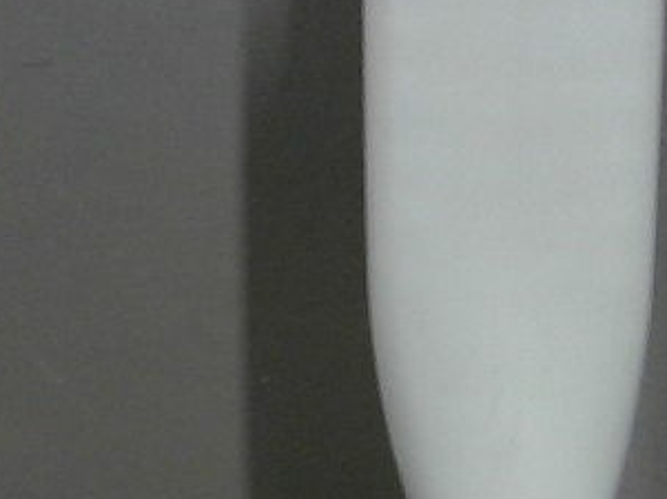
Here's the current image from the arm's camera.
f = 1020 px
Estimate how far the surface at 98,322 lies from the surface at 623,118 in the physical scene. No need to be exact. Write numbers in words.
fifteen centimetres

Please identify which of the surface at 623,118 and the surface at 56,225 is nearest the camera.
the surface at 623,118

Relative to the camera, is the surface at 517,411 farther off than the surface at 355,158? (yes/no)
no

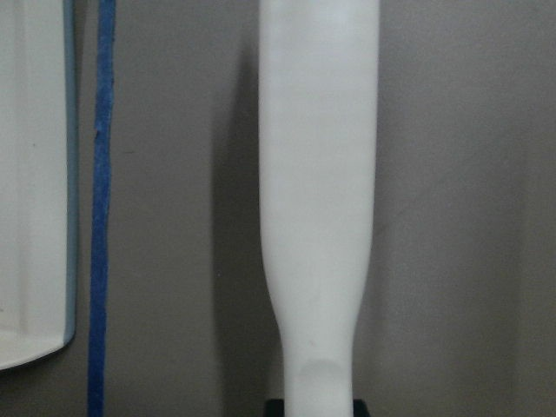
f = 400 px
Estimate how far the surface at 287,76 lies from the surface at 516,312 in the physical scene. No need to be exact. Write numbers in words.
twenty centimetres

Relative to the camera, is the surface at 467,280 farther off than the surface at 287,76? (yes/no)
yes

